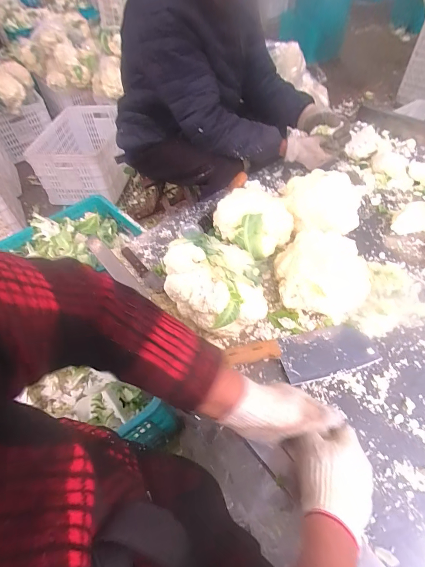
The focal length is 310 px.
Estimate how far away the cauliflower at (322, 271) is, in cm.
59.7
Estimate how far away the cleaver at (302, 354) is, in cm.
55.8
